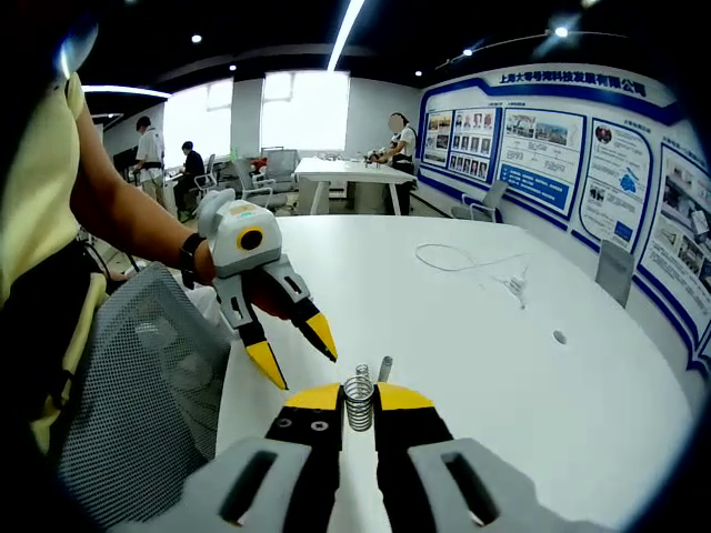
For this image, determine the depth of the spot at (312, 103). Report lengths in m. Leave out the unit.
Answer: 3.46
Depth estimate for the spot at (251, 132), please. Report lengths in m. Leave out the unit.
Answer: 3.49
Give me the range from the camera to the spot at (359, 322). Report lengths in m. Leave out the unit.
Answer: 0.37
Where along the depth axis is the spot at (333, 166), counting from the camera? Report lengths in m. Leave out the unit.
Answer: 2.45
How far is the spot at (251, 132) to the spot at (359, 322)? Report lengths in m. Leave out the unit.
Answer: 4.65
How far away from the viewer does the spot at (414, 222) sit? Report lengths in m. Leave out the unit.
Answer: 0.83
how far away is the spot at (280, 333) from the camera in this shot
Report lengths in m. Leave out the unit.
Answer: 0.33
